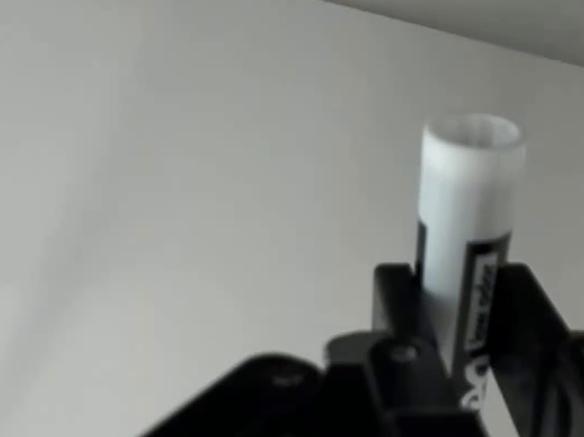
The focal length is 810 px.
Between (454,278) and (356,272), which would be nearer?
(454,278)

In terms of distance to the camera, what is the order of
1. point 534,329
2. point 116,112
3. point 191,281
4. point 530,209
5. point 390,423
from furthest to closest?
point 116,112 > point 530,209 > point 191,281 > point 534,329 > point 390,423

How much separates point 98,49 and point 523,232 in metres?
0.229

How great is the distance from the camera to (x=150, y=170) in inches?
14.43

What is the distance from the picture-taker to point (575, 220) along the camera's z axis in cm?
35.2

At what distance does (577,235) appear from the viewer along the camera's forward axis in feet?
1.140

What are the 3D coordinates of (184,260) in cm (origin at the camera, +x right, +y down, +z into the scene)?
(-4.4, 1.8, 33.7)

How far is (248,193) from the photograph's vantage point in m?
0.360

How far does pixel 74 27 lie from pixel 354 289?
0.699ft

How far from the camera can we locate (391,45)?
0.422m

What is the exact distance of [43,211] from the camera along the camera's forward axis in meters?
0.352

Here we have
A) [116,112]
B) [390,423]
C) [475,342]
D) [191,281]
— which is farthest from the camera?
[116,112]

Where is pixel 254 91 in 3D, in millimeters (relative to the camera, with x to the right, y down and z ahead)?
(-18, -62, 400)

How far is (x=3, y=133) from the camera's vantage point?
380 millimetres

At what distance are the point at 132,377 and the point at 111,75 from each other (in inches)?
6.61

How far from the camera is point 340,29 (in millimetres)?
429

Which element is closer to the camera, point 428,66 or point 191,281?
point 191,281

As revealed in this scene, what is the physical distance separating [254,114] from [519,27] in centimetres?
16.4

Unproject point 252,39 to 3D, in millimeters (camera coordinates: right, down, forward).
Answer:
(-21, -93, 423)

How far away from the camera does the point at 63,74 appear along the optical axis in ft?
1.328

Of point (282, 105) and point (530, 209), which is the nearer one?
point (530, 209)

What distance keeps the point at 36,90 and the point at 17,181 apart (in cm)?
5.9
